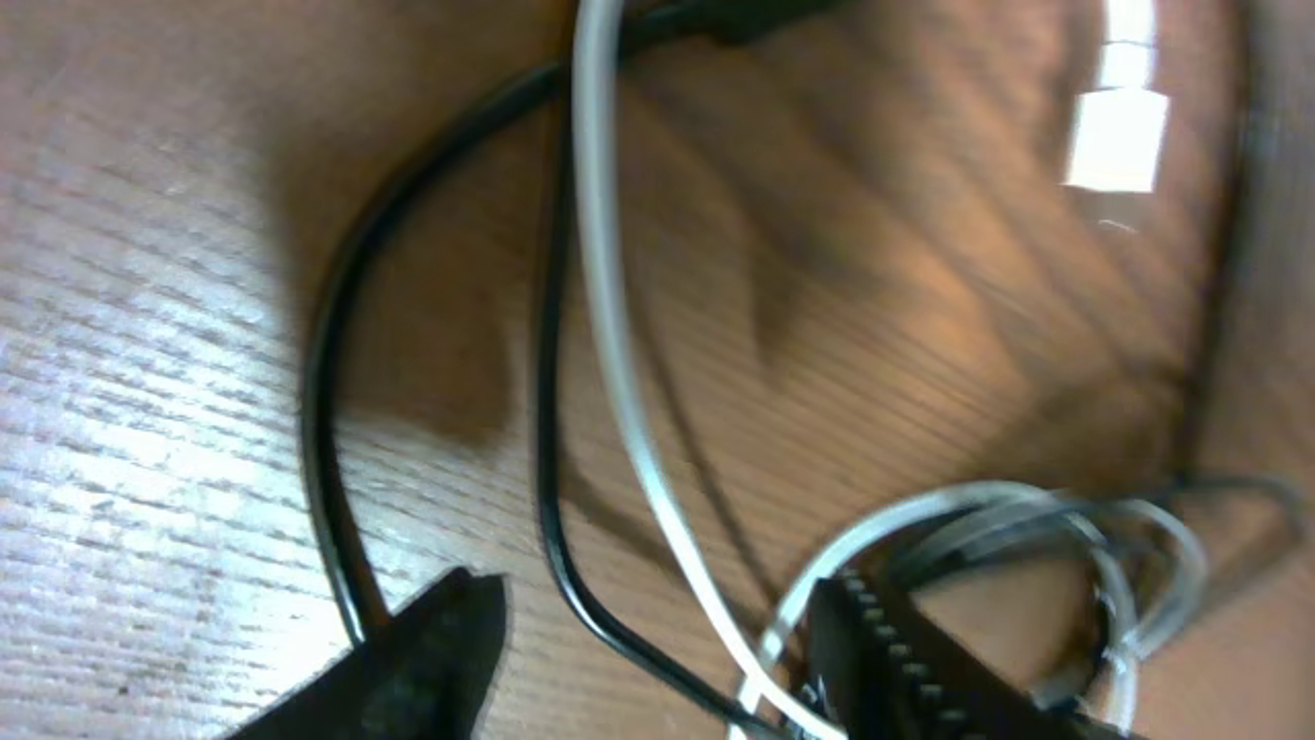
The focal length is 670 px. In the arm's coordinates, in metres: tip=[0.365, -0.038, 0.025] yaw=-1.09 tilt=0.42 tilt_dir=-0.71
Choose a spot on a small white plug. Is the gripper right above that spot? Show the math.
Small white plug: at (1120, 134)
Going straight down, the gripper lands at: (588, 500)
Offset right in the image ≈ 0.119 m
Offset up in the image ≈ 0.068 m
Image right, in the arm's axes = (cos(yaw), sin(yaw)) = (cos(-1.09), sin(-1.09)) = (0.462, -0.887)
Image up, in the arm's axes = (-sin(yaw), cos(yaw)) = (0.887, 0.462)
Move = offset right * image right + offset up * image up = 0.119 * (0.462, -0.887) + 0.068 * (0.887, 0.462) = (0.115, -0.074) m
Target = tip + move = (0.365, -0.038) + (0.115, -0.074) = (0.480, -0.112) m
Distance to move = sqrt(0.115^2 + (-0.074)^2) = 0.137 m
Lined up (within 0.02 m)? 0.137 >= 0.02, so no
